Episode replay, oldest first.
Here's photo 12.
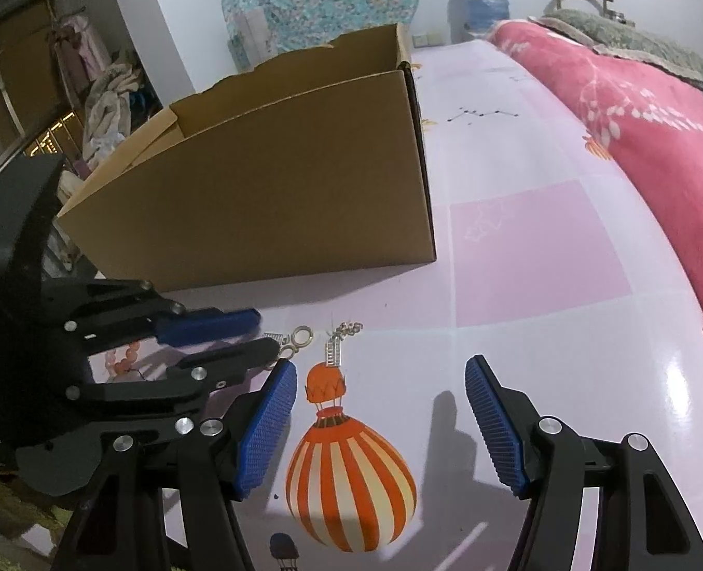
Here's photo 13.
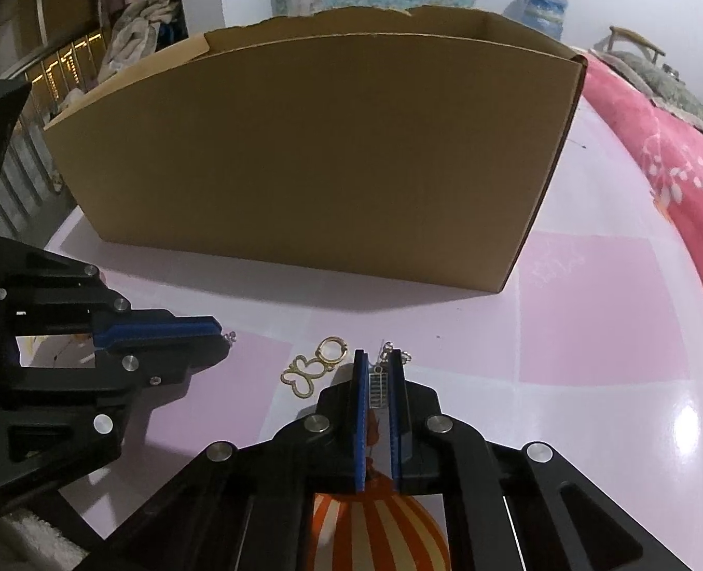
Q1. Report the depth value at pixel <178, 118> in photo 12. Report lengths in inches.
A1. 12.3

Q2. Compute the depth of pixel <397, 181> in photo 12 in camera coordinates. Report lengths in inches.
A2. 5.3

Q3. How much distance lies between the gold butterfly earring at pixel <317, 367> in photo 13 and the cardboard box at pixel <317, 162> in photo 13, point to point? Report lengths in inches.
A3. 3.1

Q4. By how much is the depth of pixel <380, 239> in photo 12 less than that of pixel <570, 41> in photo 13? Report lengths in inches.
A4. 34.7

